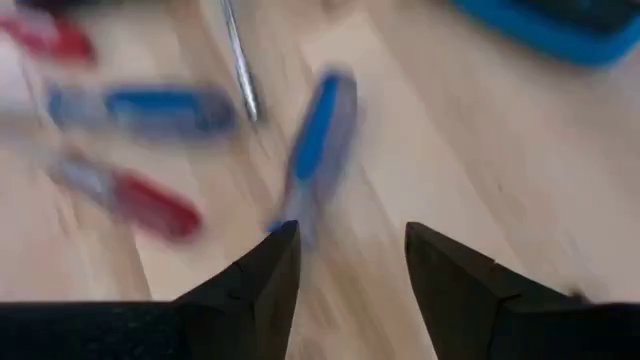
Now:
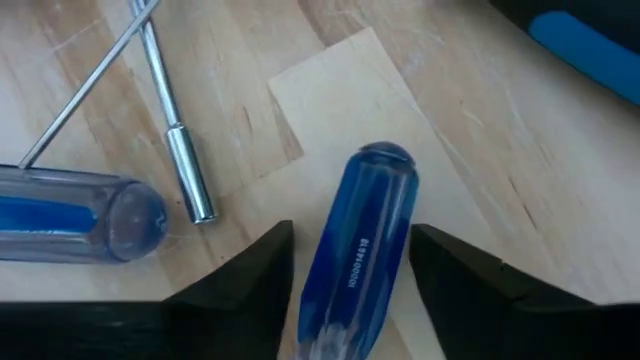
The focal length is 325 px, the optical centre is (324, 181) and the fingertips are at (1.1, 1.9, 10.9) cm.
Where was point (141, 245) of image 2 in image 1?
[219, 124]
